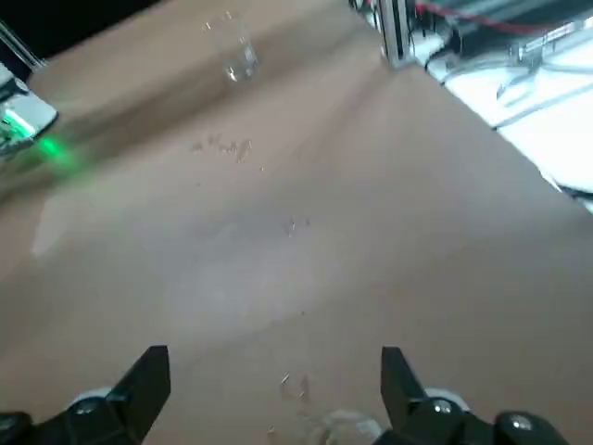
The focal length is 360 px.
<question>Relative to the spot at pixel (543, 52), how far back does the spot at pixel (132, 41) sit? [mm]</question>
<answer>780 millimetres</answer>
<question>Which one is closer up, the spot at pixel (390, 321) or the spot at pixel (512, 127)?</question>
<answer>the spot at pixel (390, 321)</answer>
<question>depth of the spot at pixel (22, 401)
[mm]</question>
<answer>511 millimetres</answer>
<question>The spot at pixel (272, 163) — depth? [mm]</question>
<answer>653 millimetres</answer>
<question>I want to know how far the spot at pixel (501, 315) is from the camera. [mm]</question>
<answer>379 millimetres</answer>
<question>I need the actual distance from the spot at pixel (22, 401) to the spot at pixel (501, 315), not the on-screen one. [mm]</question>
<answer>643 millimetres</answer>
